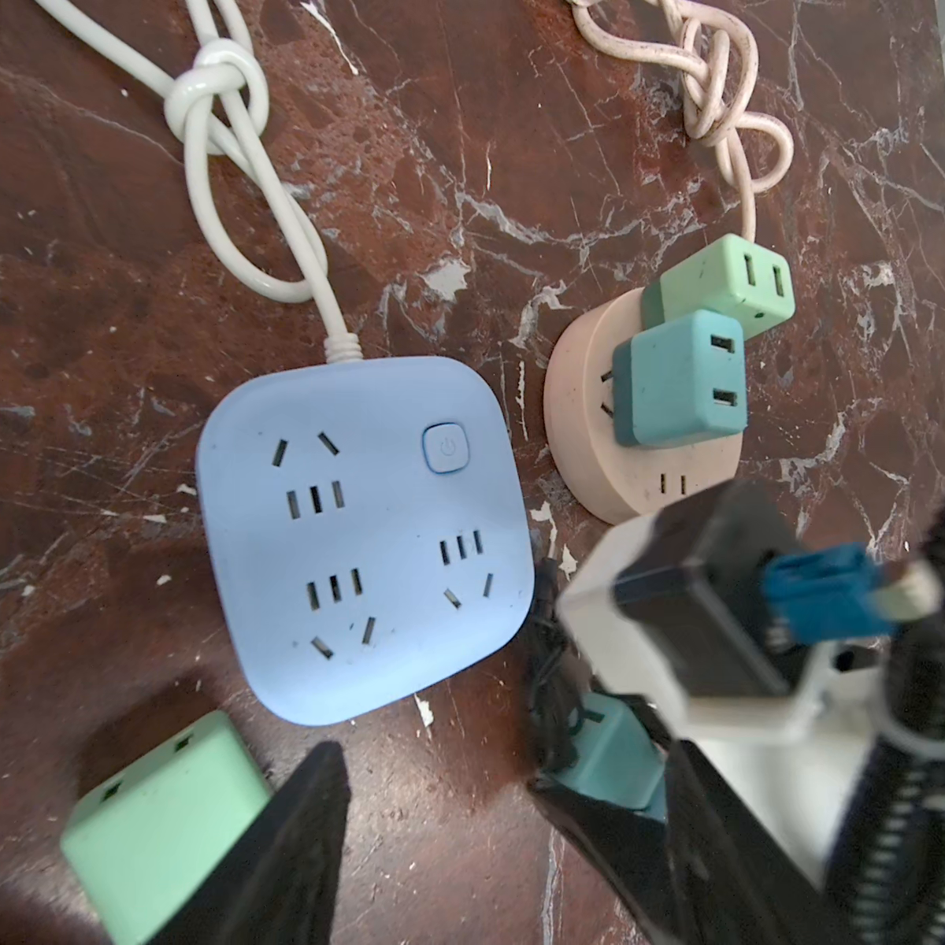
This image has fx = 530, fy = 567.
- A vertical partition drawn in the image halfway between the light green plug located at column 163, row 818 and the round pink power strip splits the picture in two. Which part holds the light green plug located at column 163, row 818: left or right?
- Left
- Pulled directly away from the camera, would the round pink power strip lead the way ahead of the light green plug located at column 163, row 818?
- Yes
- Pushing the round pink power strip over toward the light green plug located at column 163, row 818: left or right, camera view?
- Left
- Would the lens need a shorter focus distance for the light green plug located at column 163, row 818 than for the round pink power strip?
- Yes
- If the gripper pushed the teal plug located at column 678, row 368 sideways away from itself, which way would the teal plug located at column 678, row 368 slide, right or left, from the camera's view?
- Right
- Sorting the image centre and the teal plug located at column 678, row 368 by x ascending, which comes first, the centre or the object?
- The centre
